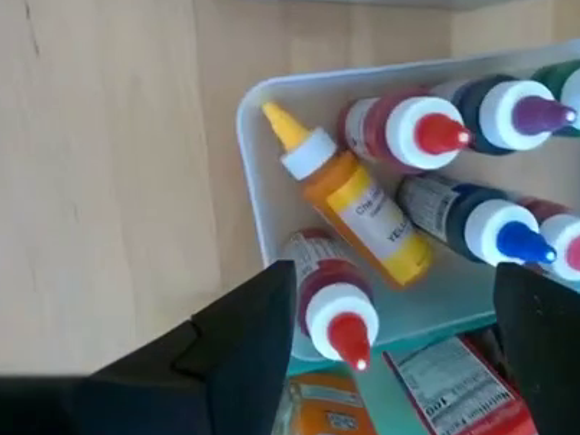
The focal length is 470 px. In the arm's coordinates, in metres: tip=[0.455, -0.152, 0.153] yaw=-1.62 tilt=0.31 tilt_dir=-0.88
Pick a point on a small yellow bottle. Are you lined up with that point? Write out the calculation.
Small yellow bottle: at (344, 192)
Where the gripper would land: (316, 200)
Offset right in the picture ~ 0.014 m
Offset up in the picture ~ 0.005 m
Picture right, in the arm's axes = (cos(yaw), sin(yaw)) = (cos(-1.62), sin(-1.62)) = (-0.049, -0.999)
Picture up, in the arm's axes = (-sin(yaw), cos(yaw)) = (0.999, -0.049)
Move = offset right * picture right + offset up * picture up = 0.014 * (-0.049, -0.999) + 0.005 * (0.999, -0.049) = (0.004, -0.014) m
New position = tip + move = (0.455, -0.152) + (0.004, -0.014) = (0.459, -0.166) m
Length of the move = sqrt(0.004**2 + (-0.014)**2) = 0.015 m
Lined up (within 0.02 m)? 0.015 < 0.02, so yes
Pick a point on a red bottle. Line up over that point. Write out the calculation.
Red bottle: at (337, 314)
Where the gripper would land: (316, 200)
Offset right in the picture ~ -0.001 m
Offset up in the picture ~ -0.035 m
Picture right, in the arm's axes = (cos(yaw), sin(yaw)) = (cos(-1.62), sin(-1.62)) = (-0.049, -0.999)
Picture up, in the arm's axes = (-sin(yaw), cos(yaw)) = (0.999, -0.049)
Move = offset right * picture right + offset up * picture up = -0.001 * (-0.049, -0.999) + (-0.035) * (0.999, -0.049) = (-0.035, 0.003) m
New position = tip + move = (0.455, -0.152) + (-0.035, 0.003) = (0.420, -0.149) m
Length of the move = sqrt((-0.035)**2 + 0.003**2) = 0.035 m
Lined up before moving (within 0.02 m)? 0.035 >= 0.02, so no
